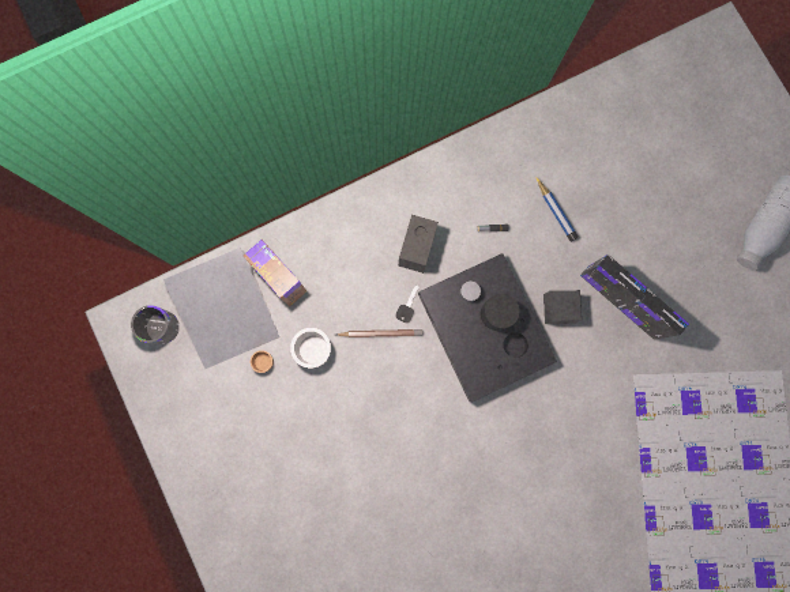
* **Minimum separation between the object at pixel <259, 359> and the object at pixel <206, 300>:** 10 mm
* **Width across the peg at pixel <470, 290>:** 27 mm
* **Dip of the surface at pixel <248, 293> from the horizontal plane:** 19 degrees
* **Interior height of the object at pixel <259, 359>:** 22 mm
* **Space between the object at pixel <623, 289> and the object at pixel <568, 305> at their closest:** 27 mm
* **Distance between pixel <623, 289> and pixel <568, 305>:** 77 mm
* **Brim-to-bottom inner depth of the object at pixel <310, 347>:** 43 mm
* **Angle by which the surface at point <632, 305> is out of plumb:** 0 degrees
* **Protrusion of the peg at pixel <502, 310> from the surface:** 46 mm
